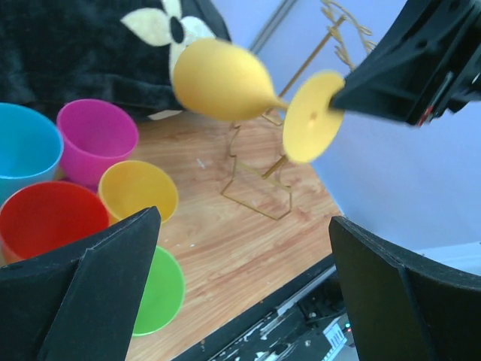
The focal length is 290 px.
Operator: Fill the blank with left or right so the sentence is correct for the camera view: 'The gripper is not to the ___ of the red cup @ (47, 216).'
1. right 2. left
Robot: 2
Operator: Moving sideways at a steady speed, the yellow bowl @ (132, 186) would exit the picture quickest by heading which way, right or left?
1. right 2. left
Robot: 2
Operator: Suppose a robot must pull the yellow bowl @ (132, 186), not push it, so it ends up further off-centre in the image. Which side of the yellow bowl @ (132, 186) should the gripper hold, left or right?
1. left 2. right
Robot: 1
